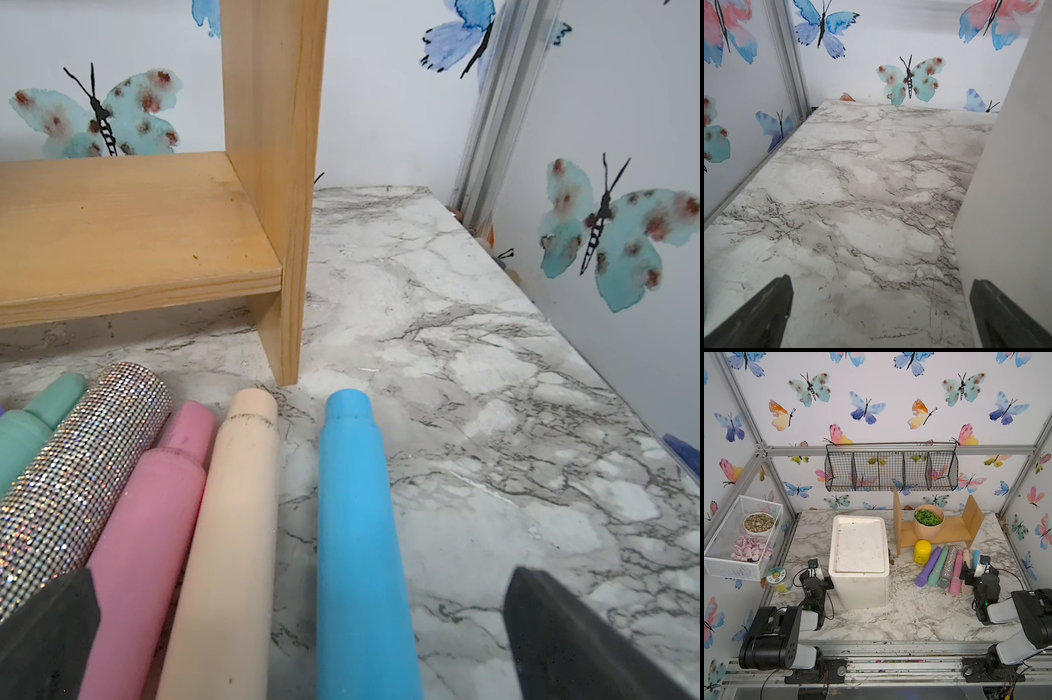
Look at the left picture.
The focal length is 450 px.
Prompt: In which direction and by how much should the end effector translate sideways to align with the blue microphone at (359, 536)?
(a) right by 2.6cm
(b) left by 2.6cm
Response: (a)

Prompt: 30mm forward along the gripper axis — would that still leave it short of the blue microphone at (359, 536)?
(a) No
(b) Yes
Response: (b)

